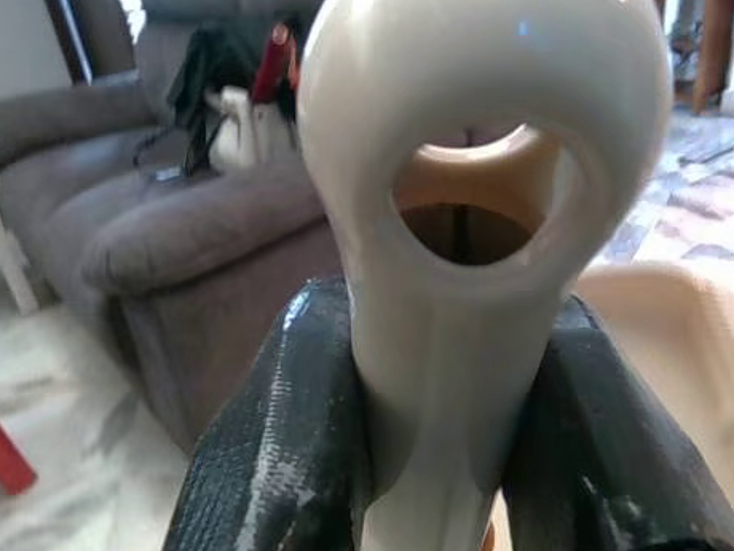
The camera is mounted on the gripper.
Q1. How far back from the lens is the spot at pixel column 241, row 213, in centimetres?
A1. Around 94.7 centimetres.

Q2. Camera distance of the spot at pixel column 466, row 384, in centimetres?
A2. 6.6 centimetres or so.

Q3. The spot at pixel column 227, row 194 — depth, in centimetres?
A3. 97.7 centimetres from the camera.

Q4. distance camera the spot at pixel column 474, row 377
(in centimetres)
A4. Estimated at 6.6 centimetres.

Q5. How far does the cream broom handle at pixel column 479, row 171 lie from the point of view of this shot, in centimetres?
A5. It's 6.8 centimetres away.

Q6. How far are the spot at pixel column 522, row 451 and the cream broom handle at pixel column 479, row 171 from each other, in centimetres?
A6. That's roughly 3.3 centimetres.

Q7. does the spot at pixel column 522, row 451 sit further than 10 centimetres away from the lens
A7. nope

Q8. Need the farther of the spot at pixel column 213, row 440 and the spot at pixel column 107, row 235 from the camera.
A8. The spot at pixel column 107, row 235 lies farther out.

